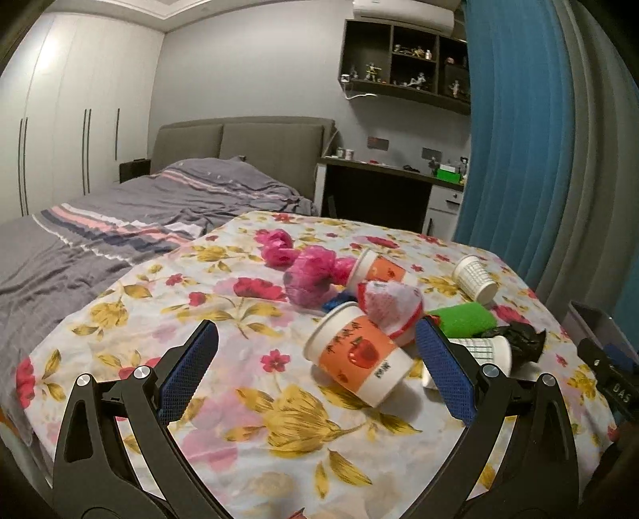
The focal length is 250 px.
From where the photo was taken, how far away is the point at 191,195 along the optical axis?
135.6cm

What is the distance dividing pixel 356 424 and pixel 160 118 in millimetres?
3081

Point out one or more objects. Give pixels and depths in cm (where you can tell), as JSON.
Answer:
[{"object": "black crumpled bag", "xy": [523, 341]}, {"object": "checked white cup", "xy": [485, 351], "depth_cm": 17.3}, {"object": "orange paper cup", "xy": [360, 355], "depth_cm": 17.5}, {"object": "flowery sheet", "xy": [280, 435], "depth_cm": 14.7}, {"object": "green roll", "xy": [463, 317], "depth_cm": 26.7}]

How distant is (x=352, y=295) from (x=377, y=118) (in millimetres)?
1884

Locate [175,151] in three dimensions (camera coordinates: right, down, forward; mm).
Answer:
(-1338, -981, 1869)

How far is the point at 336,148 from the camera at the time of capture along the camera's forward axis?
1864 mm

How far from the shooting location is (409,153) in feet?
5.819

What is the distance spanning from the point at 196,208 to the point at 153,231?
0.399 m

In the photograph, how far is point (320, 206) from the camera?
152.3 centimetres

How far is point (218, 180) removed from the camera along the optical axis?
1532 millimetres

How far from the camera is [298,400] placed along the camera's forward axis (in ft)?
0.597

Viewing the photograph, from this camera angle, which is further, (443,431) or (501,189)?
(501,189)

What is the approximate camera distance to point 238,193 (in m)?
1.466

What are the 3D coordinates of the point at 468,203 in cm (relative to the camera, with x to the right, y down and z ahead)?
(86.9, -29.6, 117.8)

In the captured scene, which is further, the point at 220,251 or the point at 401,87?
the point at 401,87

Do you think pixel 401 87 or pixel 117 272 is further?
pixel 401 87

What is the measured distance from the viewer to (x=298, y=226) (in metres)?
0.614

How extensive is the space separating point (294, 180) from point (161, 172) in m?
1.093
